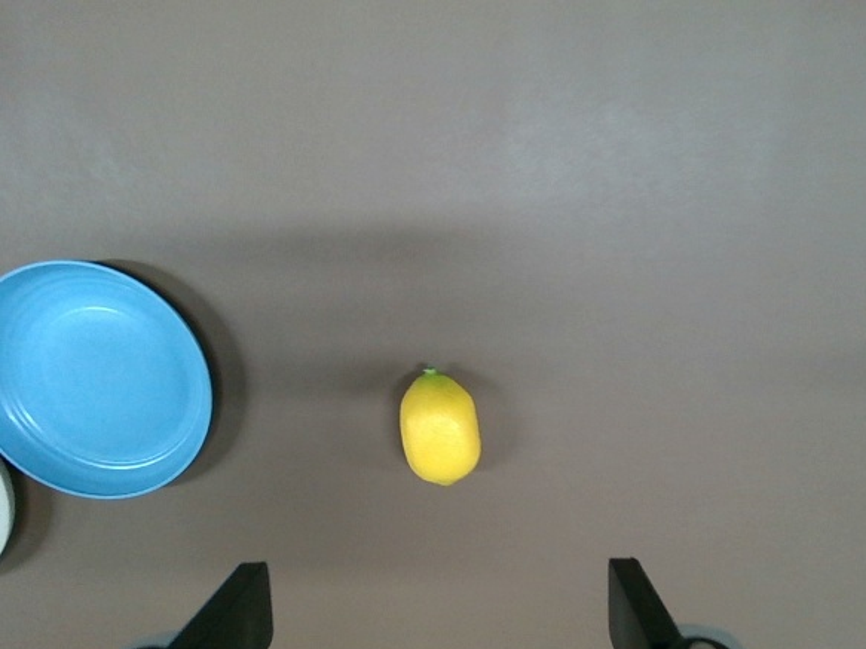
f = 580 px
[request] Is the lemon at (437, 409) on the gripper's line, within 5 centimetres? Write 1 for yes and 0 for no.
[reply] 1
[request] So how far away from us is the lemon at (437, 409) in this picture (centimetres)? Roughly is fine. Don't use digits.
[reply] forty-two centimetres
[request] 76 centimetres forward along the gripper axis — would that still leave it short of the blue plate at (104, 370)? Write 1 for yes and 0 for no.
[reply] 0
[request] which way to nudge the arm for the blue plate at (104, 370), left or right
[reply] left
